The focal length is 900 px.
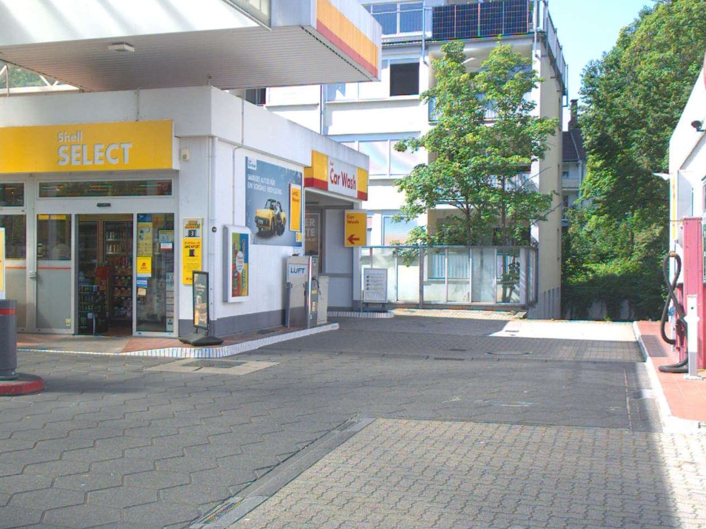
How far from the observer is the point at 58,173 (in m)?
16.4

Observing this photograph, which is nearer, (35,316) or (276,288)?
(35,316)

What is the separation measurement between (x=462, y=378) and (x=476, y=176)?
59.7ft

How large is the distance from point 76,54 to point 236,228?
4.12 m

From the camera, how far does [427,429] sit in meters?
8.39

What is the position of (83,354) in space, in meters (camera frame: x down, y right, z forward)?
(1.39, -4.39, 14.57)

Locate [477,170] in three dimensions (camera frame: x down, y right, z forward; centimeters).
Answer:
(-287, 397, 2881)

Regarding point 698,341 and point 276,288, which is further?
point 276,288

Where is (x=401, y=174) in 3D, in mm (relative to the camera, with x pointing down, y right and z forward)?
(-3186, 1785, 33442)

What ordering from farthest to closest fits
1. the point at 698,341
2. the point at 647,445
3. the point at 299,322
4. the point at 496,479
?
the point at 299,322 → the point at 698,341 → the point at 647,445 → the point at 496,479

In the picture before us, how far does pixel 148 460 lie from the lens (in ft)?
23.6

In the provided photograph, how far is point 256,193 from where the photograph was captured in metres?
17.8

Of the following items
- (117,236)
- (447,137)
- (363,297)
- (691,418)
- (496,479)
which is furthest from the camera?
(447,137)

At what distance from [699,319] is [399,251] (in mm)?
18251

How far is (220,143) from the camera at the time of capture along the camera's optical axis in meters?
16.1

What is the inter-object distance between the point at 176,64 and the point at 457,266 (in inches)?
596

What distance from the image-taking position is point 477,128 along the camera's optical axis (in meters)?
28.4

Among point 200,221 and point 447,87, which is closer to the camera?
point 200,221

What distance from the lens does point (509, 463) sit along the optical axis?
276 inches

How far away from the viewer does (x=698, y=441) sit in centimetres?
794

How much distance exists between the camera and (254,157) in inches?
693

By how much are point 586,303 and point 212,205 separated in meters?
29.4

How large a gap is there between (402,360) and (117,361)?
14.5 ft
